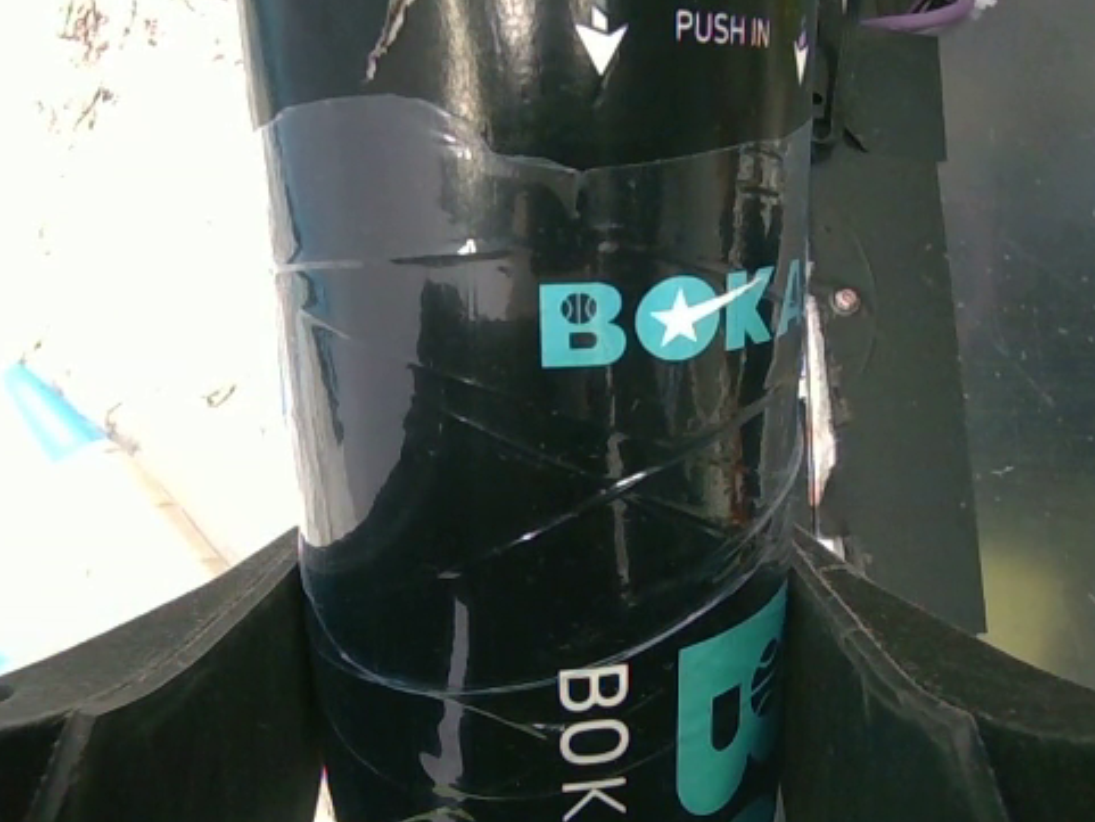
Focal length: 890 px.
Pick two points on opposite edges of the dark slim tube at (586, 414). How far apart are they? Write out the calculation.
True size ≈ 5.5 cm
Edge pixels: (292, 414), (797, 414)
Size in pixels = 797 - 292 = 505 px
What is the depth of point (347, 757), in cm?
10.4
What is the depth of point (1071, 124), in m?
0.395
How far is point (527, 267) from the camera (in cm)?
7.9
